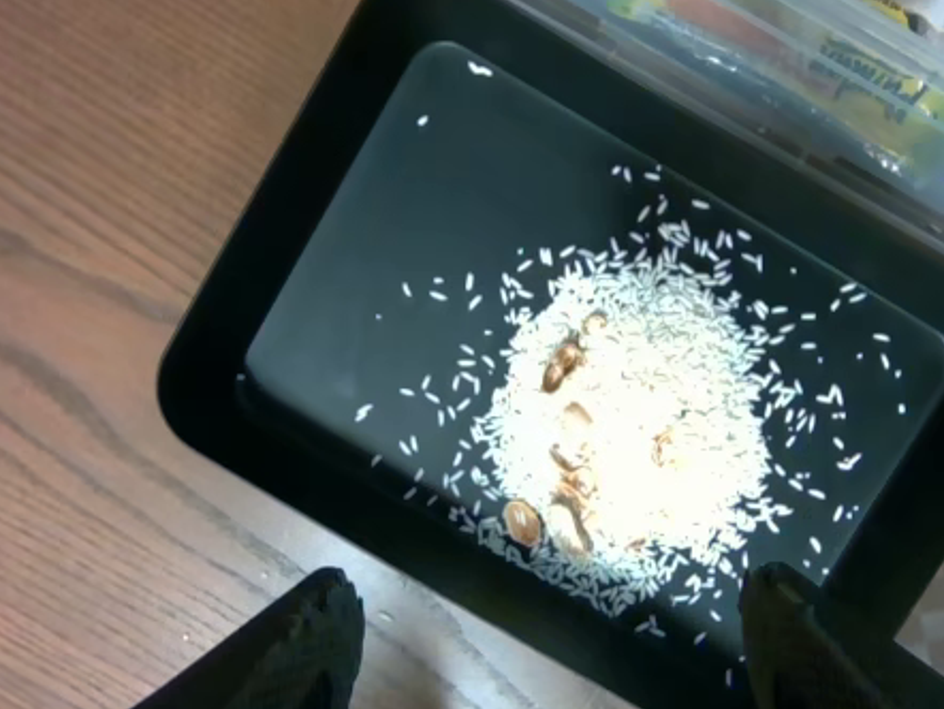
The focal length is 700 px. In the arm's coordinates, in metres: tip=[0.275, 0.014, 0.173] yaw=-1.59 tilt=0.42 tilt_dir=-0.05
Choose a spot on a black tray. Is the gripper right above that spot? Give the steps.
Black tray: pixel (285, 353)
Where the gripper would land: (535, 427)
Gap right in the image ≈ -0.101 m
Gap up in the image ≈ 0.028 m
Image right, in the arm's axes = (cos(yaw), sin(yaw)) = (cos(-1.59), sin(-1.59)) = (-0.019, -1.000)
Image up, in the arm's axes = (-sin(yaw), cos(yaw)) = (1.000, -0.019)
Move = gap right × image right + gap up × image up = -0.101 × (-0.019, -1.000) + 0.028 × (1.000, -0.019) = (0.030, 0.100) m
New position = tip + move = (0.275, 0.014) + (0.030, 0.100) = (0.305, 0.114) m
Distance to move = √(0.030² + 0.100²) = 0.104 m
Lined up (within 0.02 m)? 0.104 ≥ 0.02, so no
